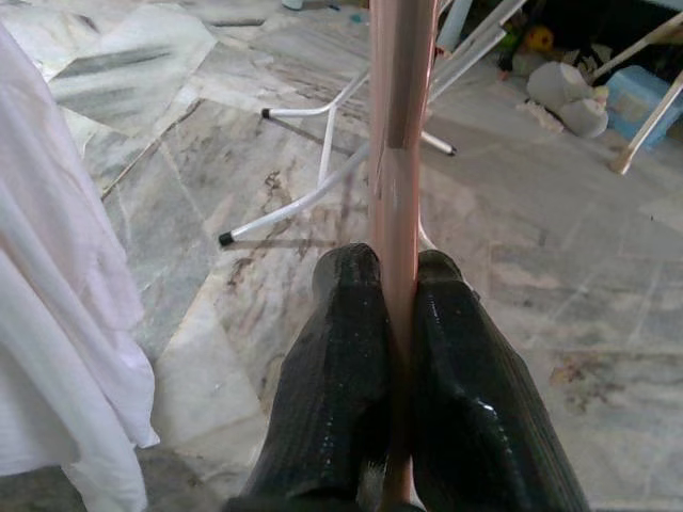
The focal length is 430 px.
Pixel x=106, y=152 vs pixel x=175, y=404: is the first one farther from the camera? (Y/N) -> Y
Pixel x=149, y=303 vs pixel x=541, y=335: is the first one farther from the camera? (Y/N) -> N
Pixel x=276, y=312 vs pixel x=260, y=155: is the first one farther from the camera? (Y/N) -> N
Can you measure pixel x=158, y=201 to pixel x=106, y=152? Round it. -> Measured point to point, pixel x=158, y=201 and pixel x=106, y=152 are 21 centimeters apart.
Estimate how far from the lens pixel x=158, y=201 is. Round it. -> The camera is separated from pixel x=158, y=201 by 103 centimeters.
